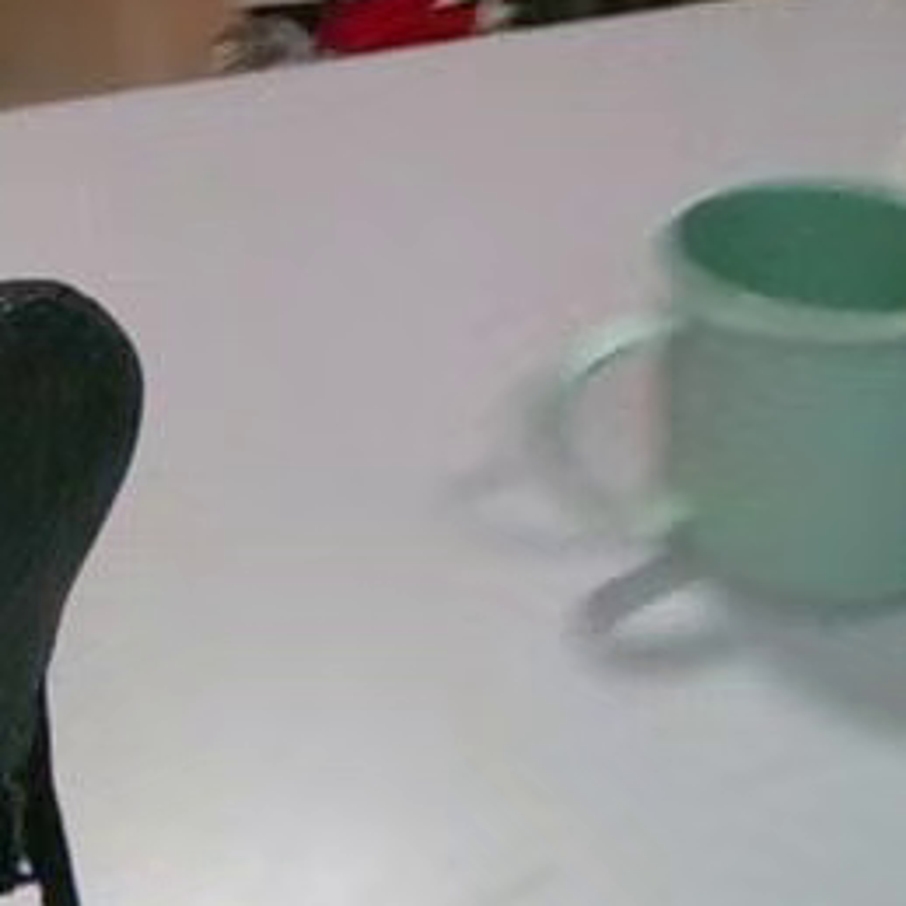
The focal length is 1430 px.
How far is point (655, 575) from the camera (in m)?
0.36
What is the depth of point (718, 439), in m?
0.33
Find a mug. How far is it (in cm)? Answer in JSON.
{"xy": [827, 386], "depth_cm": 31.6}
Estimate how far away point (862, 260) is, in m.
0.36
